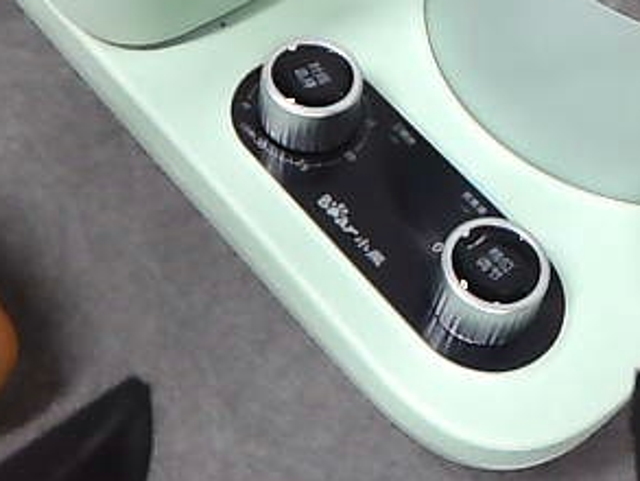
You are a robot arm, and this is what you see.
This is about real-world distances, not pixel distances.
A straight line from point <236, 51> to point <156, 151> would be 4.5cm long.
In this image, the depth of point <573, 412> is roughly 28.7cm.
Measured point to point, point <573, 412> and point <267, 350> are 11.1cm apart.
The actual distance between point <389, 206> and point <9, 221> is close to 14.4cm.
